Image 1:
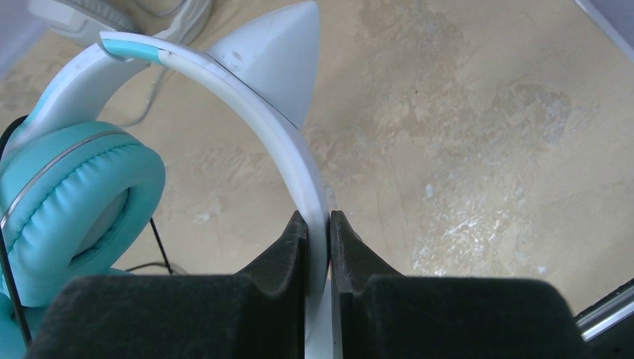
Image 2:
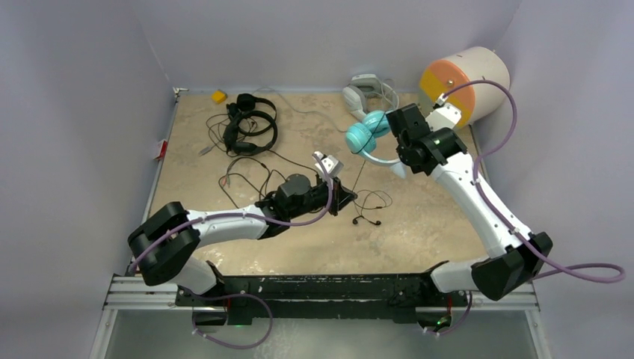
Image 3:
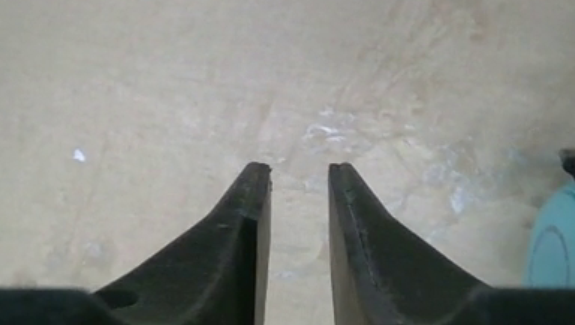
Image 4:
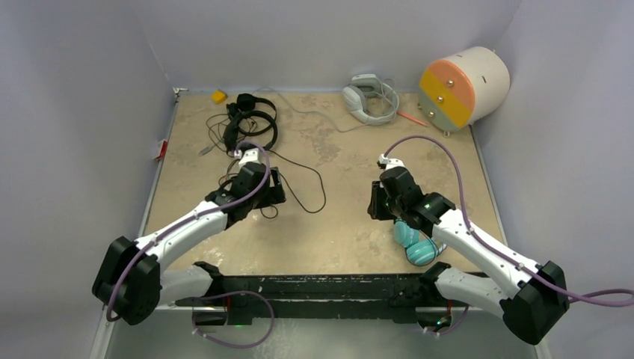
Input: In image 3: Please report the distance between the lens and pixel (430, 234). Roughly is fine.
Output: Approximately 256 millimetres.
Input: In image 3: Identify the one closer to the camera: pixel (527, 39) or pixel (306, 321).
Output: Pixel (527, 39), it seems.
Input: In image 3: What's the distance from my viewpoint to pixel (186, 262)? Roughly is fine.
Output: Close to 89 millimetres.
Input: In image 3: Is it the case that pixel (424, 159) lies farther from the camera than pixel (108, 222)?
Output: no
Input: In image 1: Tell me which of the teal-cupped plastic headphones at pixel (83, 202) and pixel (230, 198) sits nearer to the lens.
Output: It's the teal-cupped plastic headphones at pixel (83, 202).
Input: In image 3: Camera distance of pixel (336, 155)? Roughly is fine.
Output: Somewhere near 255 millimetres.
